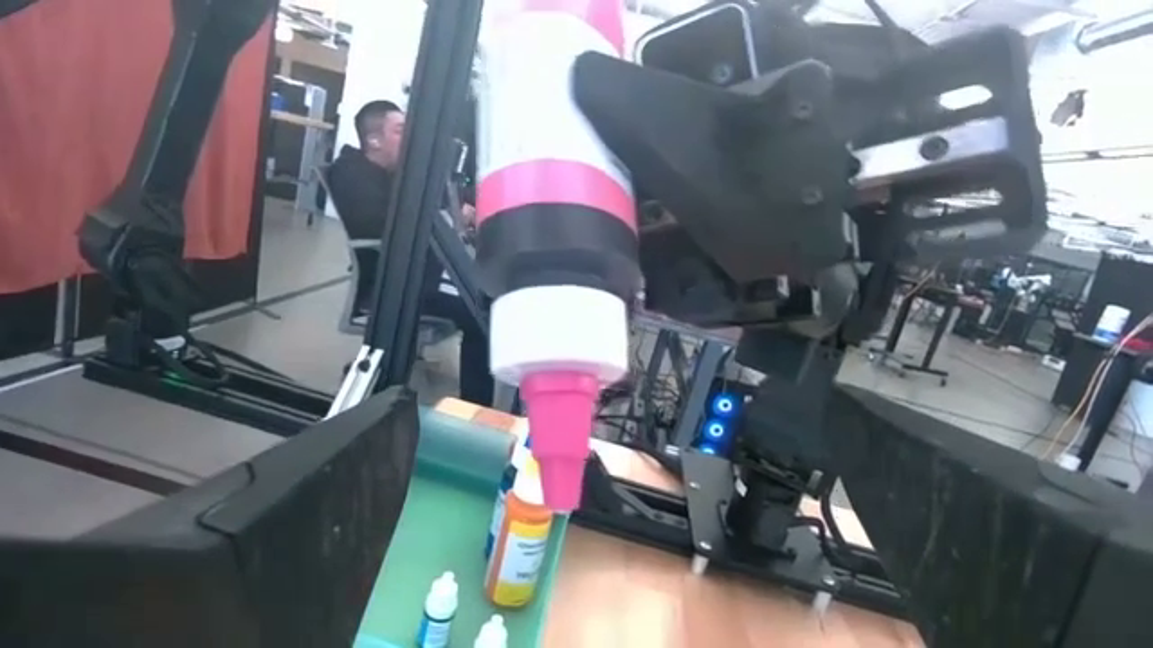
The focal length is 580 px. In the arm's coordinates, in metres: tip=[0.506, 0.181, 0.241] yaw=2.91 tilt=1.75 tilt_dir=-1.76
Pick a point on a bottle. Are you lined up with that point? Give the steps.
Bottle: at (550, 200)
Going straight down, the gripper lands at: (629, 418)
Offset right in the image ≈ -0.024 m
Offset up in the image ≈ 0.006 m
Image right, in the arm's axes = (cos(yaw), sin(yaw)) = (cos(2.91), sin(2.91)) = (-0.973, 0.230)
Image up, in the arm's axes = (-sin(yaw), cos(yaw)) = (-0.230, -0.973)
Move = offset right × image right + offset up × image up = -0.024 × (-0.973, 0.230) + 0.006 × (-0.230, -0.973) = (0.022, -0.011) m
Goal = tip + move = (0.506, 0.181) + (0.022, -0.011) = (0.528, 0.170) m
Distance to move = √(0.022² + (-0.011)²) = 0.025 m
Lined up (within 0.02 m)? 0.025 ≥ 0.02, so no
